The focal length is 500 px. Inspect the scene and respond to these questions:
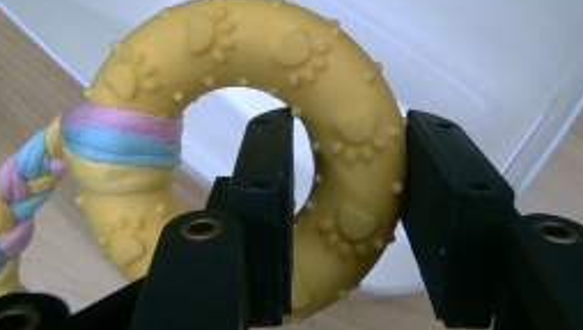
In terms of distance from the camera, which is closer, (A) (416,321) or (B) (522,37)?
(B) (522,37)

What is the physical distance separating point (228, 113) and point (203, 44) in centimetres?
24.7

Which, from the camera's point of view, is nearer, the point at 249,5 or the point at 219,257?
the point at 219,257

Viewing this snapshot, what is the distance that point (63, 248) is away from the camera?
323 mm

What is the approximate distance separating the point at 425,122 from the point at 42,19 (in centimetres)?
24.6

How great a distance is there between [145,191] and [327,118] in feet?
0.125

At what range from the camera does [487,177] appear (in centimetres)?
7.7

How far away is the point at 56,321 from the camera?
6.0cm

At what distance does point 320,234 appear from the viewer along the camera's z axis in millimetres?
98

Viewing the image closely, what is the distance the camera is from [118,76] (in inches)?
3.68

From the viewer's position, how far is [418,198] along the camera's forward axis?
91 mm

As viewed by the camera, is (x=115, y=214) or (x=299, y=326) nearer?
(x=115, y=214)

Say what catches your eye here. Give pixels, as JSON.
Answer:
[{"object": "yellow rubber ring toy", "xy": [283, 90]}]

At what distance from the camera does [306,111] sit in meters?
0.095

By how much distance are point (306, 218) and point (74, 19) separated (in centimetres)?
25.7

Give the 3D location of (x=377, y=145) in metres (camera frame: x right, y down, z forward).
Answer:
(0.016, -0.004, 0.094)

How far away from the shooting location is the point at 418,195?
0.300 feet

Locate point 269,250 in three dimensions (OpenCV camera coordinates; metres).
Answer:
(-0.003, 0.013, 0.079)
